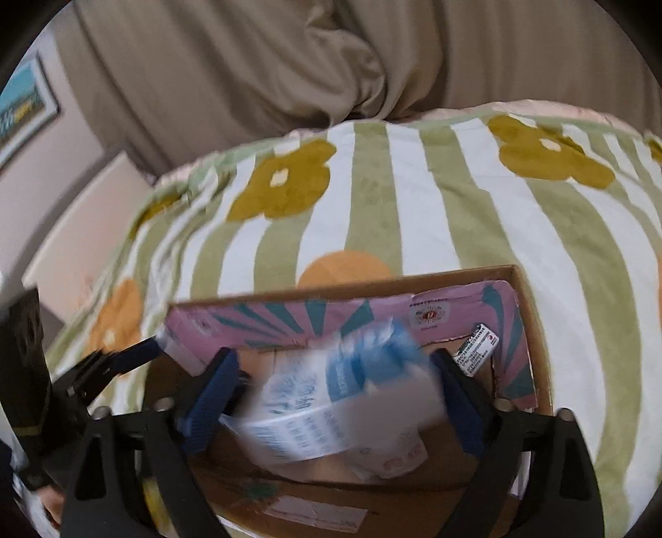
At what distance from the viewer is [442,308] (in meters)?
0.164

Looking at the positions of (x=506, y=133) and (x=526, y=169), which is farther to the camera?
(x=506, y=133)

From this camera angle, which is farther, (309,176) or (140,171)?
(140,171)

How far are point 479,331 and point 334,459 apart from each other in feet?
0.537

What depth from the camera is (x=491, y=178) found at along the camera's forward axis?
304 millimetres

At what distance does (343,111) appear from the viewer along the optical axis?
0.543 m

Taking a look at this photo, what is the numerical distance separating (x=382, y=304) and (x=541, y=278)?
0.613 ft

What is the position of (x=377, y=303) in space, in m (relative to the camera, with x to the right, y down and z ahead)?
(0.030, 0.013, 0.163)

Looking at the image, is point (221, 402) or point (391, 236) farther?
point (391, 236)

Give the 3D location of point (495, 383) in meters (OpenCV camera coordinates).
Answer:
(0.135, 0.083, 0.167)

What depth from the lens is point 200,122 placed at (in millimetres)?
692

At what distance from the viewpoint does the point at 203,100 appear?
612 millimetres

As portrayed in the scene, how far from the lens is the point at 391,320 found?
17.5 centimetres

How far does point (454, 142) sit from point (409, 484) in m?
0.526

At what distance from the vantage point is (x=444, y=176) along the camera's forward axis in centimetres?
35.3

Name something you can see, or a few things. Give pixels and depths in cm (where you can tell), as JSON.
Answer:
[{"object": "box", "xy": [344, 290], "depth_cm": 16.5}, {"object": "white paper packet", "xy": [389, 459], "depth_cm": 14.6}, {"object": "blue-and-white carton", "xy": [339, 397]}]

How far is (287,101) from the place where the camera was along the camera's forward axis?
580 mm

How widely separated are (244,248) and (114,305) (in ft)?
1.329
